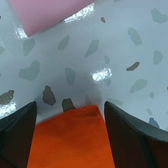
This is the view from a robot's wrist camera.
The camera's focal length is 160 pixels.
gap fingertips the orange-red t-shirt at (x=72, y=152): 0.061 m.
